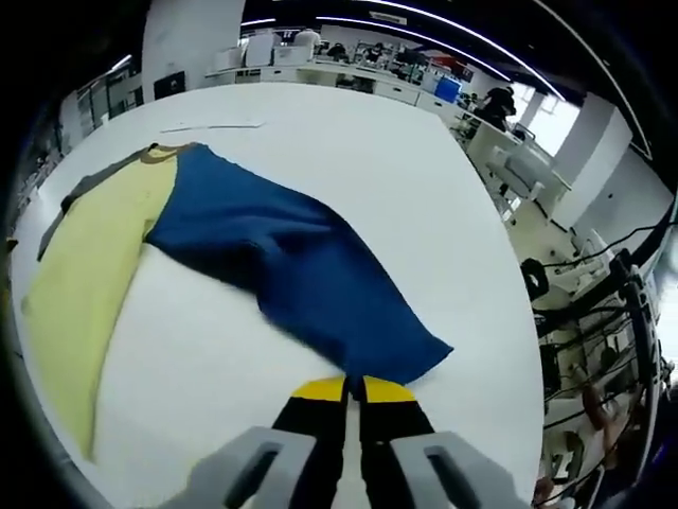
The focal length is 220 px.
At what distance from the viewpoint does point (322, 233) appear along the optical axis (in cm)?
18.3

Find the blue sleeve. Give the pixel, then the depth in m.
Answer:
[307,286], 0.161 m

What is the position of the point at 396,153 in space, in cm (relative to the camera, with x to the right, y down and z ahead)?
(8.4, -21.1, 34.8)

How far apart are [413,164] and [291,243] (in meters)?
0.272

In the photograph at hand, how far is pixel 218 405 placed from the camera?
108 mm

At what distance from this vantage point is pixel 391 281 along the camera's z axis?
17.5 centimetres

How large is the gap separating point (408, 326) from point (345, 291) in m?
0.052

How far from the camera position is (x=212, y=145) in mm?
276

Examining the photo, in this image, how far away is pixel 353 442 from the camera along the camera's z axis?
0.368 feet

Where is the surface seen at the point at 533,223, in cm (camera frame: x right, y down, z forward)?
(244.2, -65.8, 216.5)

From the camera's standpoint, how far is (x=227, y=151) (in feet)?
0.885

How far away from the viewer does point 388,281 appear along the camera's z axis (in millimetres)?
173

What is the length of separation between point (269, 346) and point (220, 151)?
30.9 cm

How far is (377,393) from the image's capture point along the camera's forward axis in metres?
0.090

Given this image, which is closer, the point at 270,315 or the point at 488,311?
the point at 270,315

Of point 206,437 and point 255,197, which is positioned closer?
point 206,437

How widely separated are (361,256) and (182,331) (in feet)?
0.506

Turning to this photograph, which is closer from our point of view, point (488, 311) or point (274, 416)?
point (274, 416)
